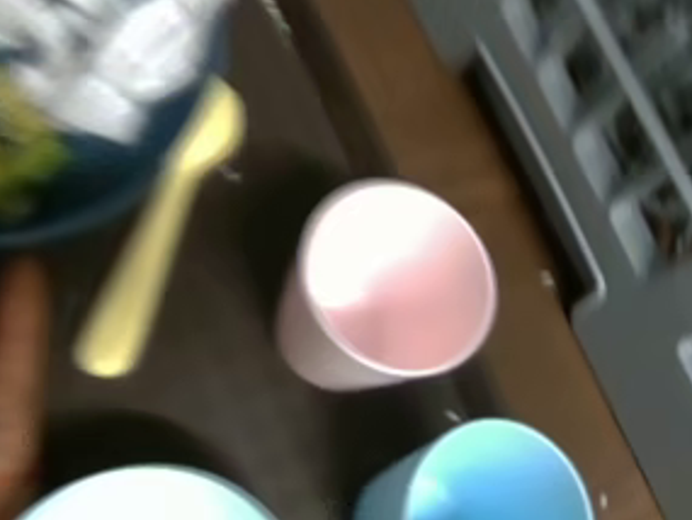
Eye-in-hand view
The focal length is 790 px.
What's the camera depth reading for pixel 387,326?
338 mm.

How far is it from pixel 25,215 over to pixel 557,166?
253 mm.

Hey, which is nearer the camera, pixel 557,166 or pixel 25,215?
Pixel 25,215.

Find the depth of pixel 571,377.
414 mm.

